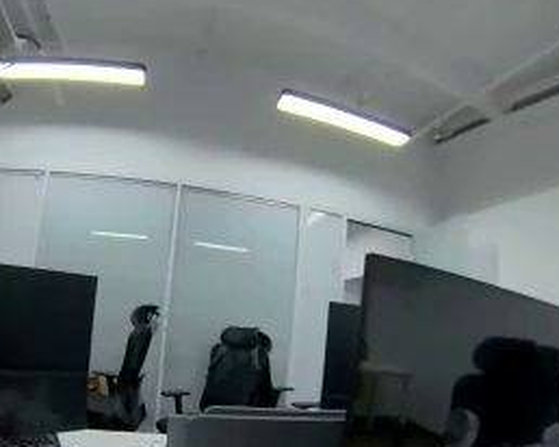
**Tell me the distance between the camera and the point at x=284, y=187.
A. 20.3 ft
B. 2.9 ft
C. 5.6 ft
D. 10.7 ft**
D

**distance from camera to the point at x=492, y=176?
A. 24.2 ft
B. 10.9 ft
C. 7.3 ft
D. 16.2 ft**
B

**Which one is more in the foreground, the point at x=412, y=231 or the point at x=53, y=261?
A. the point at x=53, y=261
B. the point at x=412, y=231**
A

**Can you tell me whether the point at x=89, y=146 or the point at x=185, y=81 is closer to the camera?
A. the point at x=185, y=81
B. the point at x=89, y=146**
B

